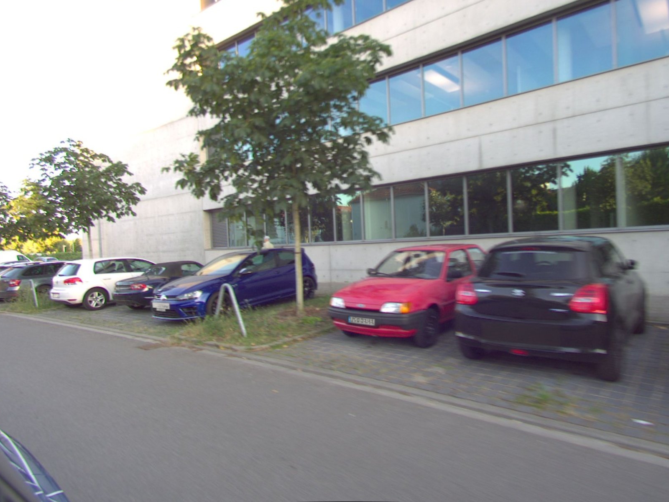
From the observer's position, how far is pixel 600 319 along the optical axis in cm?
386

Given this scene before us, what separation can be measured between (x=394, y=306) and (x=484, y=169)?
22.8ft

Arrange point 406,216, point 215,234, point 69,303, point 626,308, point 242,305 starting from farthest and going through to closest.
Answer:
point 406,216 > point 215,234 > point 69,303 > point 242,305 > point 626,308

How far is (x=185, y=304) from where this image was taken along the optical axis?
850cm

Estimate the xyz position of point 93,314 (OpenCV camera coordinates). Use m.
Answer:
(-6.54, 1.69, 11.65)

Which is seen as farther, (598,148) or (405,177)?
(405,177)

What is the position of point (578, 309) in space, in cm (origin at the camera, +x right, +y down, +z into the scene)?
(239, 56, 398)

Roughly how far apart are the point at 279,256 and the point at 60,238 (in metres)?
9.62

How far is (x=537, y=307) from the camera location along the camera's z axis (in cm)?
426

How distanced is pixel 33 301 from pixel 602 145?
1678cm

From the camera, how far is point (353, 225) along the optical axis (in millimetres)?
44651

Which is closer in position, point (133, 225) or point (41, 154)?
point (41, 154)

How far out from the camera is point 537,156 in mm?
10157

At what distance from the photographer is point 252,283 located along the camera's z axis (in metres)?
9.53

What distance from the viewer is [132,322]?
10042 mm

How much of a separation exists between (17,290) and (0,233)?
727cm

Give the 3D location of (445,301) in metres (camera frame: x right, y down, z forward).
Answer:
(1.62, 0.72, 6.05)

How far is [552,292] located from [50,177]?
16468mm

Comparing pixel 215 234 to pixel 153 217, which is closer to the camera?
pixel 215 234

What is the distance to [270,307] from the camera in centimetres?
1066

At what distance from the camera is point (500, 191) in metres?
16.9

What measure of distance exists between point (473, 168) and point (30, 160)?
14166 mm

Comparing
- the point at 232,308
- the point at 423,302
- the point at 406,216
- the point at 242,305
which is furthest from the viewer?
the point at 406,216
